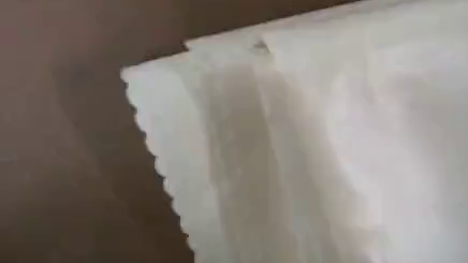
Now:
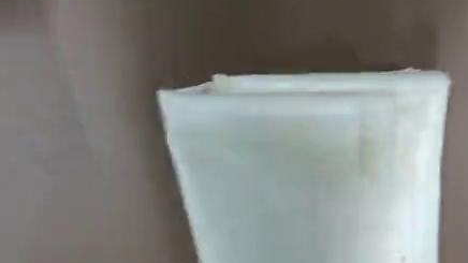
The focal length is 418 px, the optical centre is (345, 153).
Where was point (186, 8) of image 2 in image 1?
out of view
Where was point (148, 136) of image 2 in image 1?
[123, 145]
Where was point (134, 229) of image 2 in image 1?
out of view
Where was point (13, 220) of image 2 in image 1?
out of view
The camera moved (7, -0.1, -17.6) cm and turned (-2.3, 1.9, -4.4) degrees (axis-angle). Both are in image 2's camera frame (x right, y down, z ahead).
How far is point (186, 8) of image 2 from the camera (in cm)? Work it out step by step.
Match in image 1: out of view, so can't triangulate
Depth: about 29.0 cm
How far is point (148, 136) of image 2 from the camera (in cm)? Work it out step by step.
Match in image 1: (123, 145)
Lens distortion: small
With the camera's turn undone = (123, 145) rotated by (2.3, -1.9, 4.4) degrees = (106, 110)
Shift in x = 106 - 148 = -42 px
Pixels from centre = 106 - 345 = -239 px
Depth = (focal length * move right - pixels from centre * move ahead) / shift = (418 * 7 - (-239) * (-17.6)) / (-42) = (2926 - 4206.4) / (-42) = -1280.4 / (-42) = 30.5 cm
